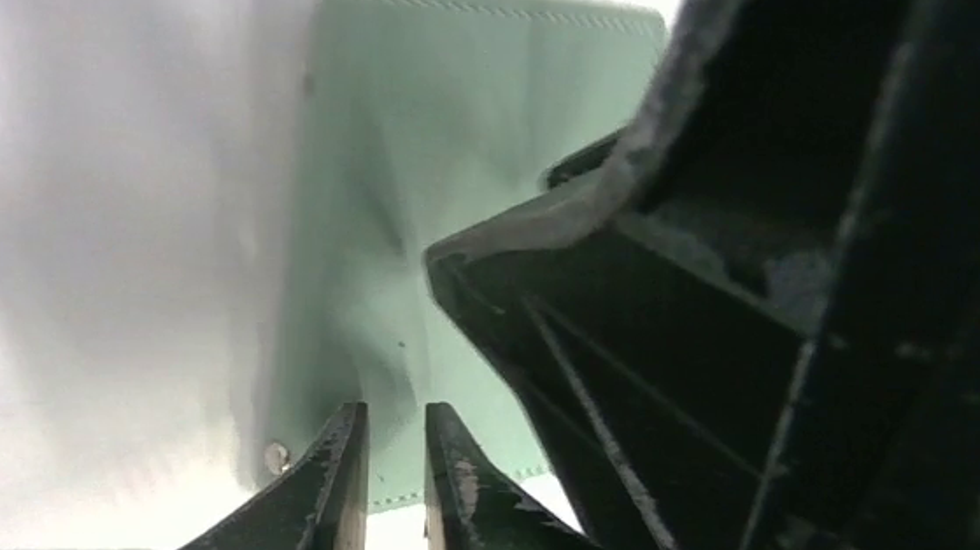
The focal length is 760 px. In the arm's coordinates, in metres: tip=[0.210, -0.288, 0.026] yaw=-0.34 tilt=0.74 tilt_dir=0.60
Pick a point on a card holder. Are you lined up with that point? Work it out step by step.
Card holder: at (439, 132)
Going straight down, the gripper lands at: (376, 404)
Error right in the image ≈ 0.015 m
Error up in the image ≈ 0.054 m
Image right, in the arm's axes = (cos(yaw), sin(yaw)) = (cos(-0.34), sin(-0.34)) = (0.943, -0.333)
Image up, in the arm's axes = (-sin(yaw), cos(yaw)) = (0.333, 0.943)
Move = error right × image right + error up × image up = 0.015 × (0.943, -0.333) + 0.054 × (0.333, 0.943) = (0.032, 0.046) m
New position = tip + move = (0.210, -0.288) + (0.032, 0.046) = (0.242, -0.242) m
Length of the move = √(0.032² + 0.046²) = 0.056 m
Lined up (within 0.02 m)? 0.056 ≥ 0.02, so no
